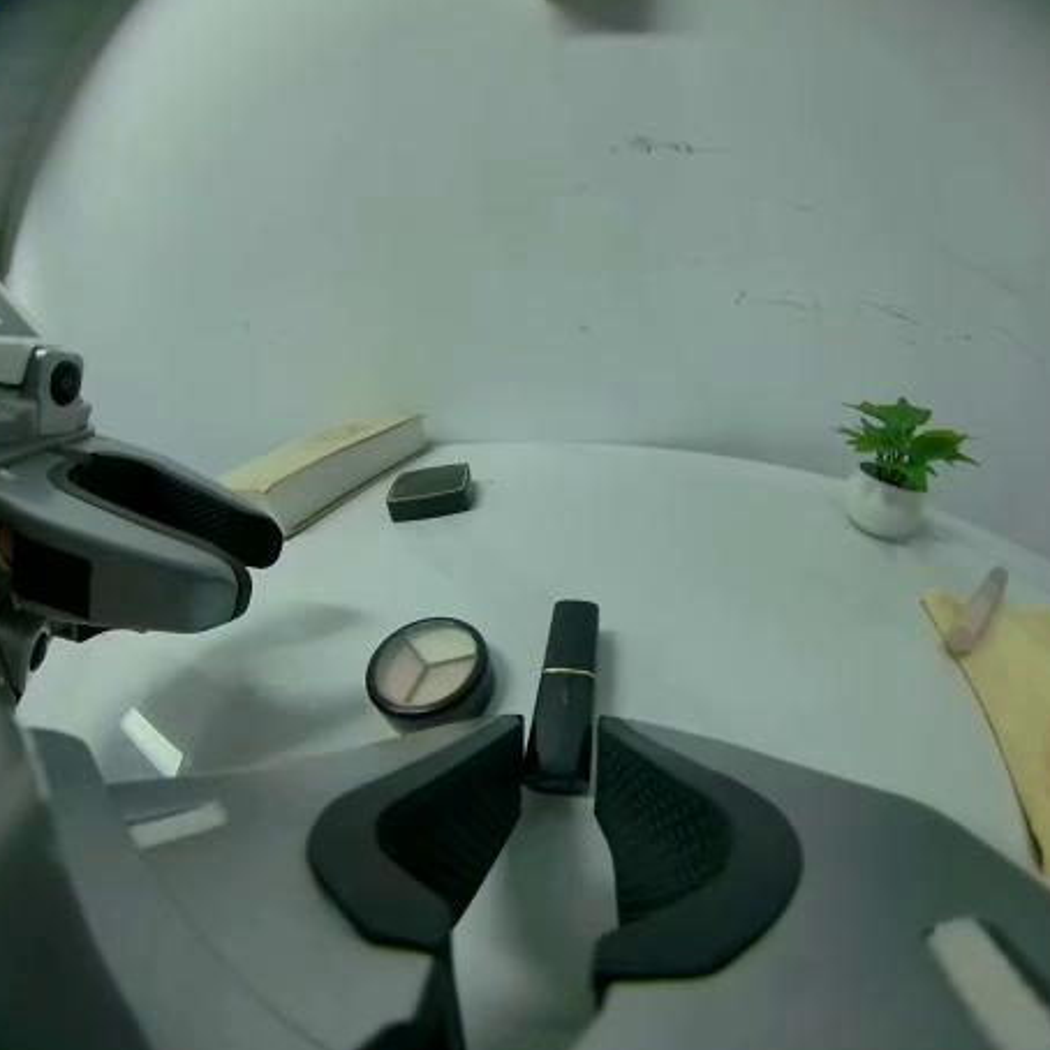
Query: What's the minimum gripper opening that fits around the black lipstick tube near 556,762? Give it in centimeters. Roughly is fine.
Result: Approximately 2 centimeters
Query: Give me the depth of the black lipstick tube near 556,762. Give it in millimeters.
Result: Approximately 91 millimeters
